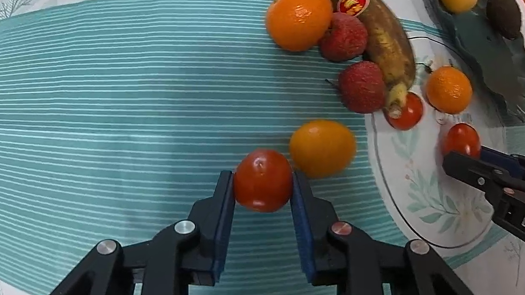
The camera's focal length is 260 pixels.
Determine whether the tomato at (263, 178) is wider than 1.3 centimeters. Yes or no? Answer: Yes.
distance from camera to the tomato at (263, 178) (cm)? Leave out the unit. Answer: 11
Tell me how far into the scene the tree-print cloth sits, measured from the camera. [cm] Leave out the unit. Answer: 15
